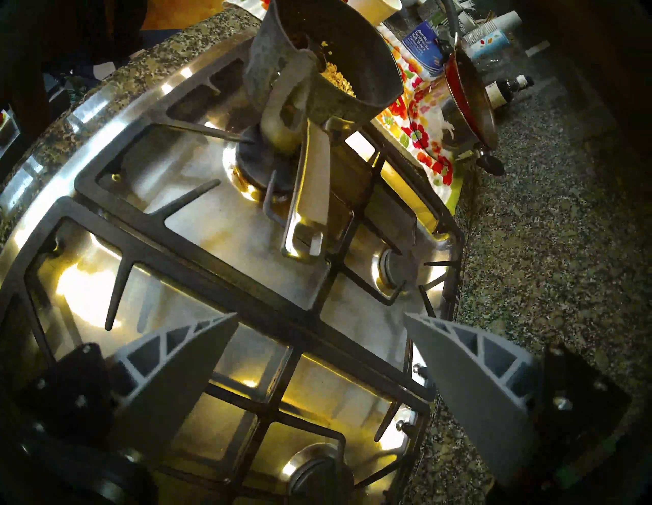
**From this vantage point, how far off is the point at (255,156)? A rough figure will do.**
26 centimetres

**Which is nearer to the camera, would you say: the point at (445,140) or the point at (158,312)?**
The point at (158,312)

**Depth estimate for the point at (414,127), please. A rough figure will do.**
47 centimetres

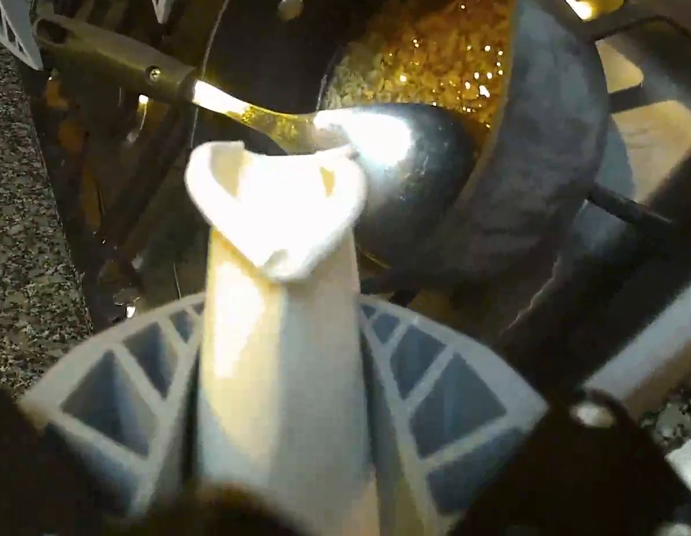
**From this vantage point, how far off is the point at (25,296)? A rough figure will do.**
55 centimetres

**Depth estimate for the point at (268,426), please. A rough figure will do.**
9 centimetres

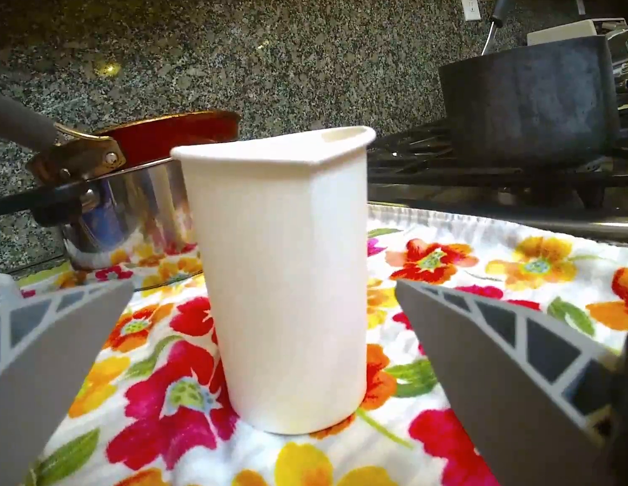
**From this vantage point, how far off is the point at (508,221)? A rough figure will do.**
31 centimetres

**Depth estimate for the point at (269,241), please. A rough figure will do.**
13 centimetres

